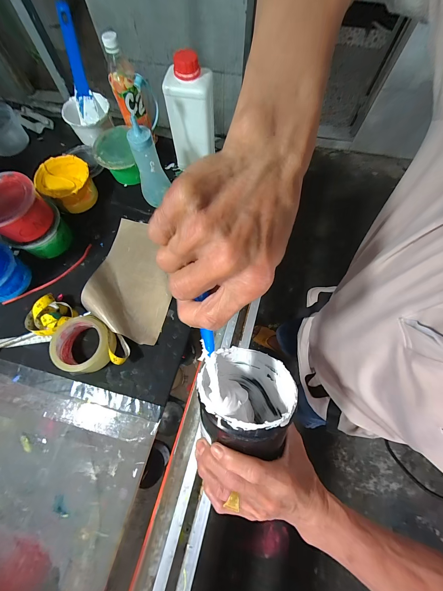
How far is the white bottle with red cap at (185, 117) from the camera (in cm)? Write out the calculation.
Edges: (180, 49), (184, 170)
True span ~ 25.8 cm
Apparent span = sqrt((184 - 180)**2 + (170 - 49)**2) = 121 px
Focal length ~ 240 px
Distance from the camera = focal length * true span / apparent span = 240 * 25.8 / 121 = 51.2 cm
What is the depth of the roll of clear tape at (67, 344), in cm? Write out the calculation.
Edges: (51, 337), (115, 337)
True span ~ 11.9 cm
Apparent span = 115 - 51 = 64 px
Distance from the camera = focal length * true span / apparent span = 240 * 11.9 / 64 = 44.6 cm
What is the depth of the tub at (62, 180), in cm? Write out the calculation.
Edges: (33, 183), (94, 183)
True span ~ 14.1 cm
Apparent span = 94 - 33 = 61 px
Distance from the camera = focal length * true span / apparent span = 240 * 14.1 / 61 = 55.5 cm
